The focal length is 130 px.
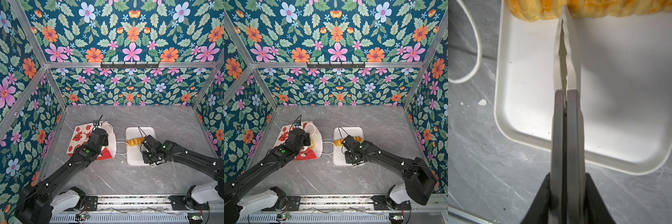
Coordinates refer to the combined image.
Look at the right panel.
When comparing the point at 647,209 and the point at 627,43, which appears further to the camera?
the point at 647,209

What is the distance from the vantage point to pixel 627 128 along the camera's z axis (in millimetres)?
152

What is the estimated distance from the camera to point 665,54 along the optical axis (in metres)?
0.129

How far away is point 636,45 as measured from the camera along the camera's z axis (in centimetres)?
13.3

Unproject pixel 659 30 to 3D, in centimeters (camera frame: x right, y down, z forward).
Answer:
(10.6, -8.2, 12.6)

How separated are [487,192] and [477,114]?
0.126 metres

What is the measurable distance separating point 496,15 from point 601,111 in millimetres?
178

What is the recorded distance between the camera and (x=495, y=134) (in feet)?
0.647

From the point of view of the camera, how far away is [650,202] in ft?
0.540

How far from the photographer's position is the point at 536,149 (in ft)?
0.613

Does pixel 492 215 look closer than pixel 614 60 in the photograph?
No

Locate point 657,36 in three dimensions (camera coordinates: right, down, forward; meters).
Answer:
(0.105, -0.077, 0.127)

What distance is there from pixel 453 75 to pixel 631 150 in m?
0.269

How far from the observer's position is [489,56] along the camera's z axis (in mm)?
176

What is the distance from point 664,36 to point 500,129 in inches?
8.76

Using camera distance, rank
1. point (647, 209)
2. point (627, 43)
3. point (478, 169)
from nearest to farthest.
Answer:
point (627, 43) < point (647, 209) < point (478, 169)

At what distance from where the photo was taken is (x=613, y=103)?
0.150m
